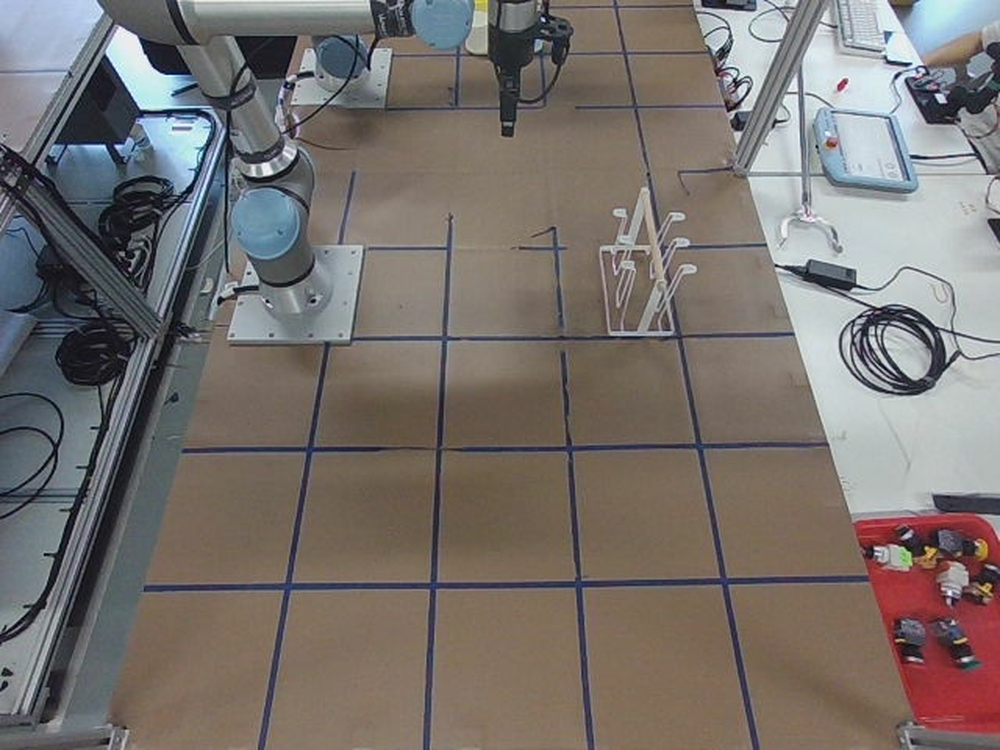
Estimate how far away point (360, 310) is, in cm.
121.5
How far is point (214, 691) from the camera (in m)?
0.870
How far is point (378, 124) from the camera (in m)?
1.504
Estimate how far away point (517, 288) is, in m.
1.240
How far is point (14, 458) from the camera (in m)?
1.757
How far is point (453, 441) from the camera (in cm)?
106.9
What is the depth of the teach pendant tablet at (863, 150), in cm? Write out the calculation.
Endpoints: (816, 150), (910, 150)
True span: about 23.9 cm
Span in the image = 910 - 816 = 94 px
Focal length: about 580 px
Distance = focal length * true span / span in the image = 580 * 23.9 / 94 = 147.5 cm
